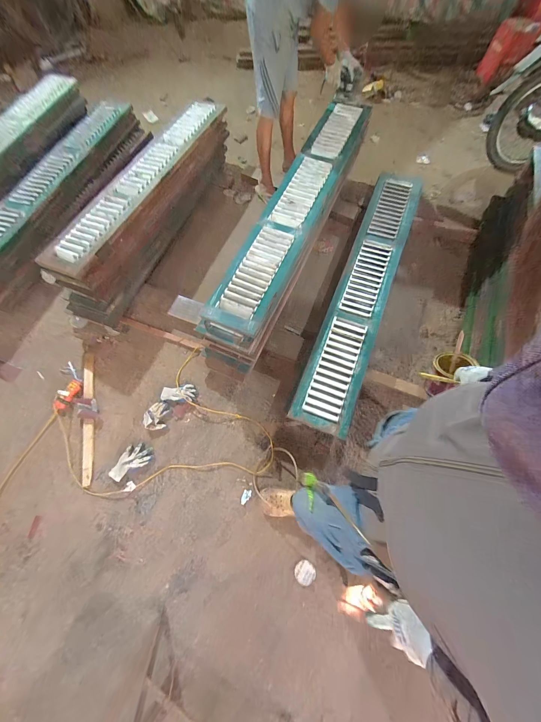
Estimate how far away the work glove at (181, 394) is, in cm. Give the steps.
Edges: (160, 393), (198, 393)
Real span ≈ 19.9 cm
Apparent span = 198 − 160 = 38 px
Focal length ≈ 260 px
Distance = focal length × real span / apparent span = 260 × 19.9 / 38 = 136.2 cm
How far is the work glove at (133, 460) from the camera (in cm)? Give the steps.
Edges: (145, 444), (115, 482)
Real span ≈ 23.5 cm
Apparent span = √((145 − 115)² + (482 − 444)²) = 48 px
Distance = focal length × real span / apparent span = 260 × 23.5 / 48 = 127.3 cm
